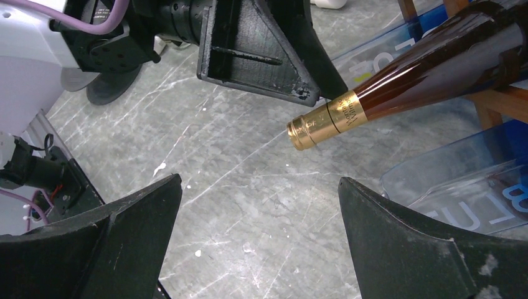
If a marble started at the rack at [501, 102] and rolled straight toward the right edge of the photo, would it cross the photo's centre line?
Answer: No
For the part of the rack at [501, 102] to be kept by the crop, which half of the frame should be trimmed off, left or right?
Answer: Left
